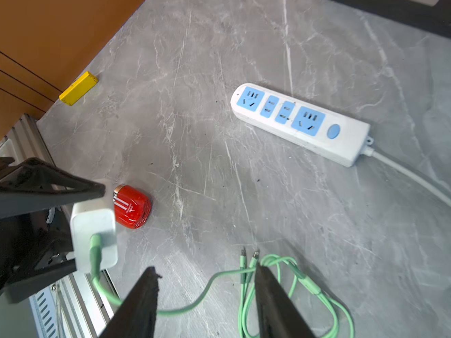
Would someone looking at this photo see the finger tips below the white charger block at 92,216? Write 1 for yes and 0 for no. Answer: 1
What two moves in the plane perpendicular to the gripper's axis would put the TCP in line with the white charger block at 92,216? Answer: 0.090 m to the left / 0.035 m down
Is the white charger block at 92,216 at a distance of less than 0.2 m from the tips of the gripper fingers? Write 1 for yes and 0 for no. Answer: 1
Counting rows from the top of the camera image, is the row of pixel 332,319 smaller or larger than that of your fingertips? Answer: larger
